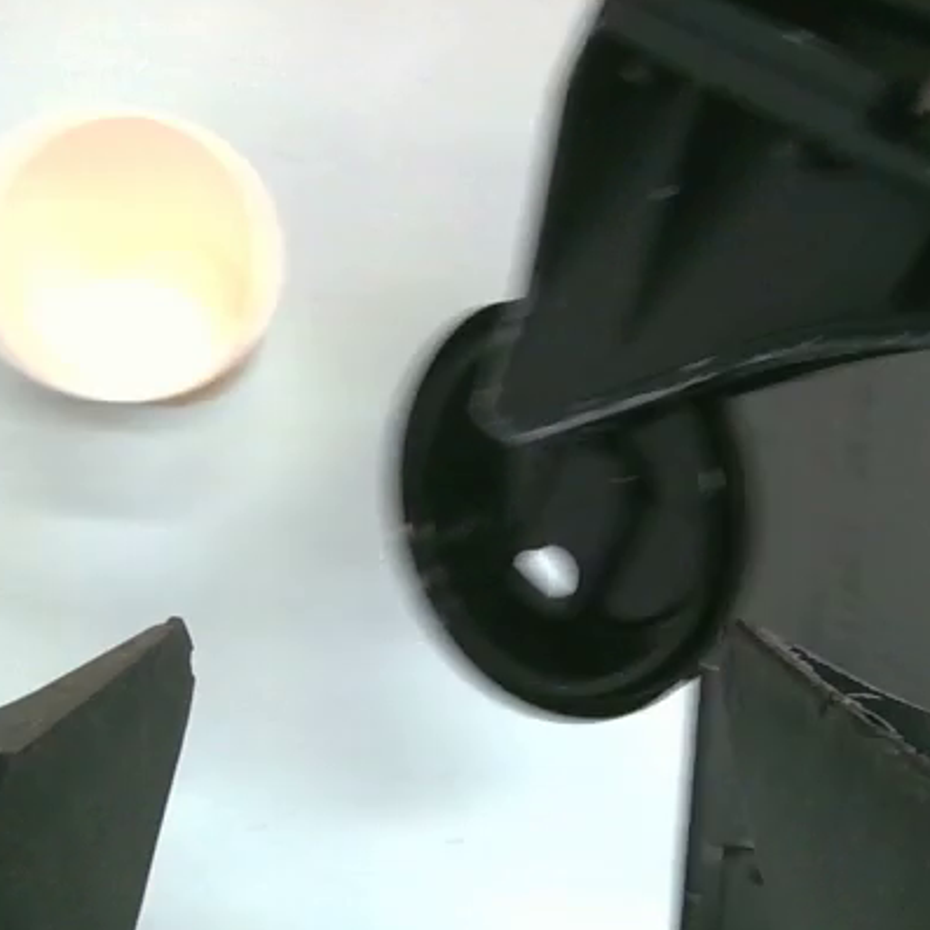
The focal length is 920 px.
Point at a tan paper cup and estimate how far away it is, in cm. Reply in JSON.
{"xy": [118, 237], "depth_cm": 33.7}
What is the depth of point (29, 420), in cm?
35.3
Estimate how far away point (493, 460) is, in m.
0.205
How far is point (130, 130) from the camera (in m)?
0.277
